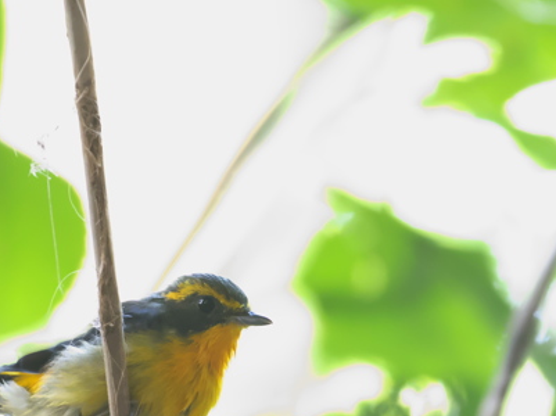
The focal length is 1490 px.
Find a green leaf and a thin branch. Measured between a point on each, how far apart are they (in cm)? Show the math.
Green leaf: pixel (451, 9), depth: about 53.4 cm
Thin branch: pixel (265, 129), depth: about 54.7 cm
Gap in the image plane: about 7.7 cm
Depth gap = 54.7 - 53.4 = 1.3 cm
Distance = sqrt(gap in the image plane^2 + depth gap^2) = sqrt(7.7^2 + 1.3^2) = 7.8 cm
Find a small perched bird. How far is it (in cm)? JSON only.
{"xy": [76, 382], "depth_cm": 48.0}
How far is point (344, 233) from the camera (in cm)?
61.8
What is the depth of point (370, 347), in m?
0.61
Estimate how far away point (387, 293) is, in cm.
60.5
